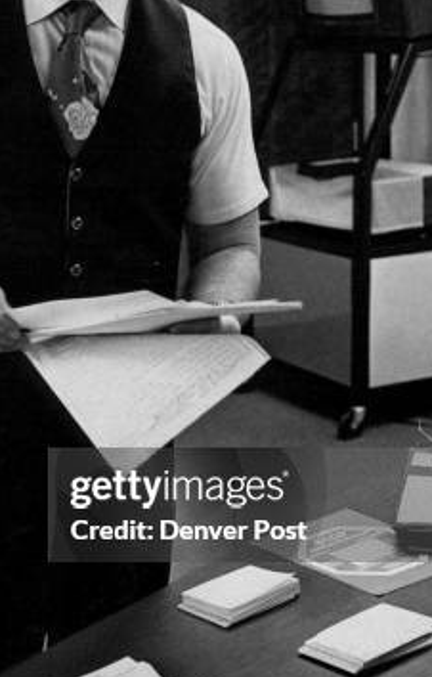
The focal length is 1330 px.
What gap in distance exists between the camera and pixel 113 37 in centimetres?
142

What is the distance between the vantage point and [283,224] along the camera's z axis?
3.80 metres

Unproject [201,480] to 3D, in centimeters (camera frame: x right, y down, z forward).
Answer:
(-2, 19, 178)

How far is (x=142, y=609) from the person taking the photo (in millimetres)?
1353

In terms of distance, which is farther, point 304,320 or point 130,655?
point 304,320

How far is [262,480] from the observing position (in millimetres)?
1867

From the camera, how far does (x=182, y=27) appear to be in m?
1.44

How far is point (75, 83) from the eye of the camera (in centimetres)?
138

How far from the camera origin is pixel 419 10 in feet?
11.1

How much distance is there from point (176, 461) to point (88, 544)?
0.23 metres

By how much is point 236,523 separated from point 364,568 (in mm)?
220

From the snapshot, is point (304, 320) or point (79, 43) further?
point (304, 320)

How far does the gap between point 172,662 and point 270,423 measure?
2.43m

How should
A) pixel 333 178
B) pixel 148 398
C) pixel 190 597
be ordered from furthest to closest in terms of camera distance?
pixel 333 178
pixel 190 597
pixel 148 398

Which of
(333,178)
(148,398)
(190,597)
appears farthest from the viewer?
(333,178)

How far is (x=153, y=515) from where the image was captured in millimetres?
1534

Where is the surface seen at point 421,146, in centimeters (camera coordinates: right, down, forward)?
(62, -58, 408)

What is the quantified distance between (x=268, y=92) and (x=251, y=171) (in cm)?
235

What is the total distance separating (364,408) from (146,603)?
224cm

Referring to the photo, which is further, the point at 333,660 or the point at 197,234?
the point at 197,234

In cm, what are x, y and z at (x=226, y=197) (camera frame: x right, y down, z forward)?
(1, -16, 150)

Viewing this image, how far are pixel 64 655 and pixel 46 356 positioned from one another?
0.97 feet

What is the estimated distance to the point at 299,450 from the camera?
341 cm
